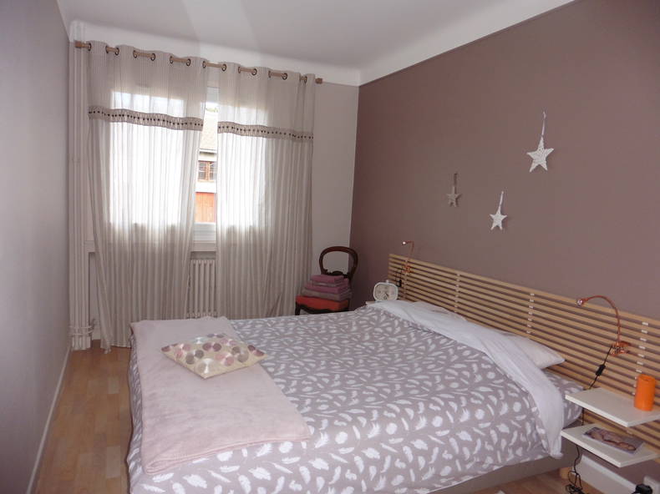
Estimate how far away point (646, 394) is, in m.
1.992
